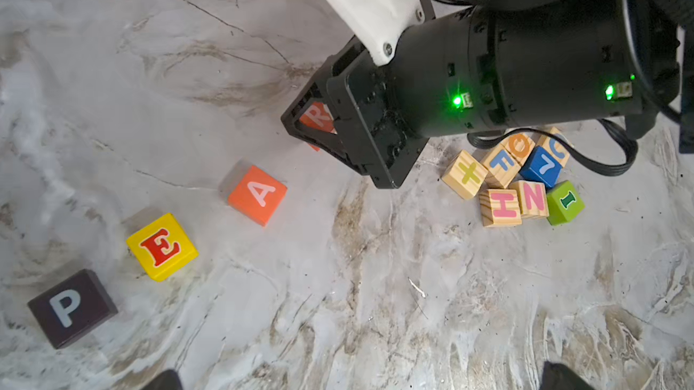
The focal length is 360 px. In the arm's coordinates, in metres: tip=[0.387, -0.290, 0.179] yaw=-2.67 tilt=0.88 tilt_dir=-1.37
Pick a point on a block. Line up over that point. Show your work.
Block: pixel (159, 245)
Spot straight below the gripper: (290, 351)
Offset right in the image ≈ -0.085 m
Offset up in the image ≈ 0.058 m
Image right, in the arm's axes = (cos(yaw), sin(yaw)) = (cos(-2.67), sin(-2.67)) = (-0.891, -0.454)
Image up, in the arm's axes = (-sin(yaw), cos(yaw)) = (0.454, -0.891)
Move = offset right × image right + offset up × image up = -0.085 × (-0.891, -0.454) + 0.058 × (0.454, -0.891) = (0.102, -0.013) m
Target = tip + move = (0.387, -0.290) + (0.102, -0.013) = (0.489, -0.303) m
Length of the move = √(0.102² + (-0.013)²) = 0.103 m
Already lined up (within 0.02 m)? 0.103 ≥ 0.02, so no
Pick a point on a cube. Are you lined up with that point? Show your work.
Cube: pixel (565, 201)
Spot straight below the gripper: (290, 351)
Offset right in the image ≈ 0.238 m
Offset up in the image ≈ 0.114 m
Image right, in the arm's axes = (cos(yaw), sin(yaw)) = (cos(-2.67), sin(-2.67)) = (-0.891, -0.454)
Image up, in the arm's axes = (-sin(yaw), cos(yaw)) = (0.454, -0.891)
Move = offset right × image right + offset up × image up = 0.238 × (-0.891, -0.454) + 0.114 × (0.454, -0.891) = (-0.160, -0.210) m
Target = tip + move = (0.387, -0.290) + (-0.160, -0.210) = (0.227, -0.500) m
Length of the move = √((-0.160)² + (-0.210)²) = 0.264 m
Lined up (within 0.02 m)? 0.264 ≥ 0.02, so no
